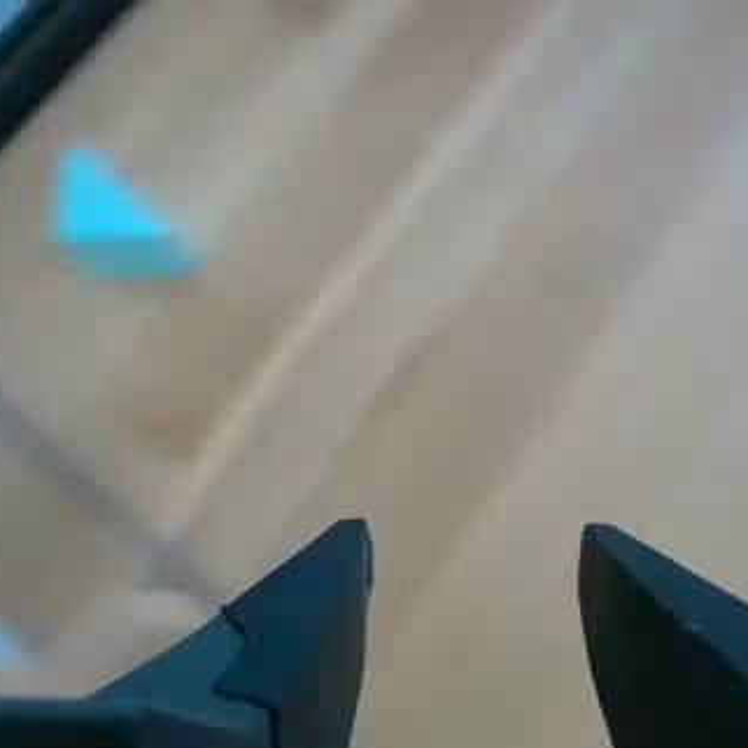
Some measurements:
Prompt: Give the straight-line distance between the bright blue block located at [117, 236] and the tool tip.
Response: 0.209 meters

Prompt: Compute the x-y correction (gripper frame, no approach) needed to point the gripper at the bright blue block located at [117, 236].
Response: left: 0.110 meters, up: 0.028 meters

